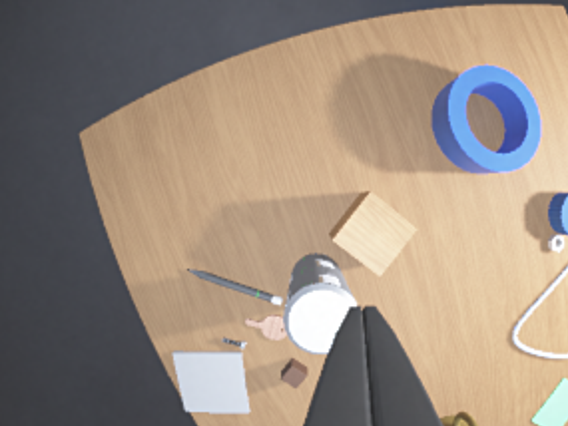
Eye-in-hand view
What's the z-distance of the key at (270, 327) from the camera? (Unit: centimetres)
35.8 cm

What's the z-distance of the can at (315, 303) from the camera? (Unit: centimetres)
22.2 cm

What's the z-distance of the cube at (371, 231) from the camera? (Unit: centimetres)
29.6 cm

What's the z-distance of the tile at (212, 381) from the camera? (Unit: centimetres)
36.3 cm

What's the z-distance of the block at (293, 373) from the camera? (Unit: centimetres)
34.1 cm

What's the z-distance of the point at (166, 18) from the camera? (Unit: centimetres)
110.0 cm

